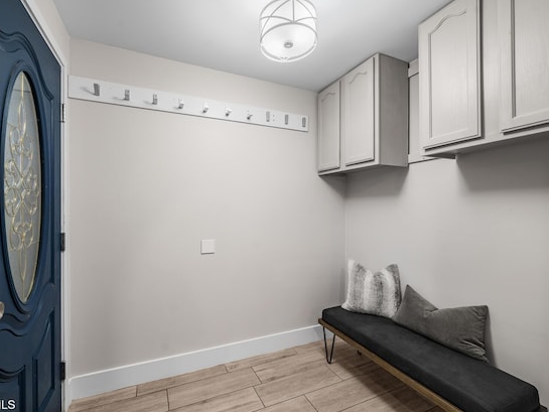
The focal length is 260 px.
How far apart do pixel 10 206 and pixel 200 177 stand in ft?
4.12

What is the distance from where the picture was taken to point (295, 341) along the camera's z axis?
2.54m

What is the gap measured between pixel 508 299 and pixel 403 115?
1.44m

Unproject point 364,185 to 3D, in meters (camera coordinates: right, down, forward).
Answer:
(0.90, -0.20, 2.61)

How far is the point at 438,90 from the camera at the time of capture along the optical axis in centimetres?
159

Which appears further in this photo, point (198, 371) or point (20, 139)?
point (198, 371)

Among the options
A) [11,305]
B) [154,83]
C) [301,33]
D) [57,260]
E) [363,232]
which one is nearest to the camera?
[11,305]

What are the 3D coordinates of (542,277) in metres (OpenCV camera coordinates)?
(1.46, 0.39, 1.45)

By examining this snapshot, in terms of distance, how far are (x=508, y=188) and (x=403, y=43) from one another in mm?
1223

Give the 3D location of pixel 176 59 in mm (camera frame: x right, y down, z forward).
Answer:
(-812, -1206, 2094)

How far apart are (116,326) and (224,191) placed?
134 cm

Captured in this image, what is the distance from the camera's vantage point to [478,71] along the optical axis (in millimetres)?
1400

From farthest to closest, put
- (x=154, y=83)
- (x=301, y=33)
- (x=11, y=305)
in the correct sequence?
(x=154, y=83), (x=301, y=33), (x=11, y=305)

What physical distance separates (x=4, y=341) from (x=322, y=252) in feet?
7.76

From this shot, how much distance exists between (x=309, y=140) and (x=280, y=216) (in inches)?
33.6

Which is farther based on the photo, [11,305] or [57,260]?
[57,260]

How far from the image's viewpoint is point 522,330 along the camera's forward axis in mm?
1523

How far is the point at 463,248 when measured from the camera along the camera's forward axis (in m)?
1.81

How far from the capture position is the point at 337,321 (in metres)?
2.15

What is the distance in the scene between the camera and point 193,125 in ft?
7.03

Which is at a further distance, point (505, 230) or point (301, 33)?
point (505, 230)

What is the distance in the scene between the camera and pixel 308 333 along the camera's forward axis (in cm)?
262

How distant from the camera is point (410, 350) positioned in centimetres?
166
